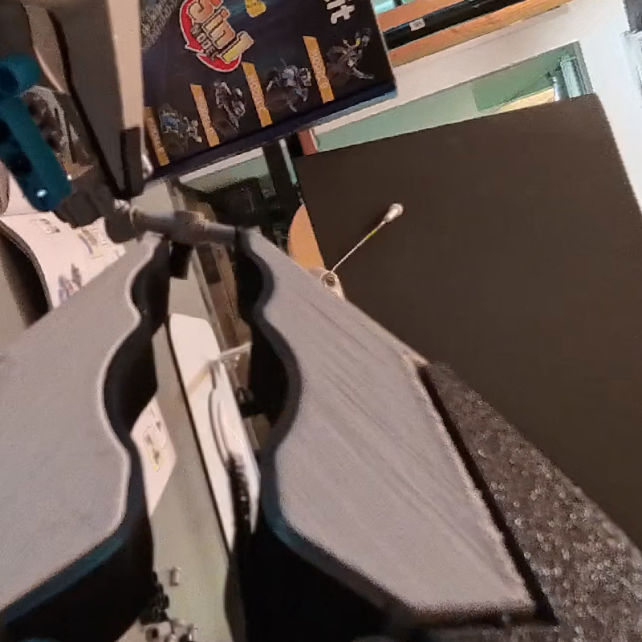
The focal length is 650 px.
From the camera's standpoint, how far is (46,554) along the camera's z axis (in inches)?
2.57

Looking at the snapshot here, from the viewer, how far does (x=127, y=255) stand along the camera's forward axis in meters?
0.118

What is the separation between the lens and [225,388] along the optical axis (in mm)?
623

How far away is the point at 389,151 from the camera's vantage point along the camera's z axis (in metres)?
0.536

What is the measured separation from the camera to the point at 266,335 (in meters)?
0.101

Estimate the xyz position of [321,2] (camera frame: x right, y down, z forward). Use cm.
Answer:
(-0.3, -22.5, 45.6)

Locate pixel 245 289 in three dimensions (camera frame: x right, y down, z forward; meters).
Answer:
(-0.016, -0.006, 0.125)

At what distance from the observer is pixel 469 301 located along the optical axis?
53.4 cm

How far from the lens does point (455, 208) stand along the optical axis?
21.47 inches

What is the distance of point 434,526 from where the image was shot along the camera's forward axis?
7.5 centimetres

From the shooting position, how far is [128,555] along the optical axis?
0.226ft
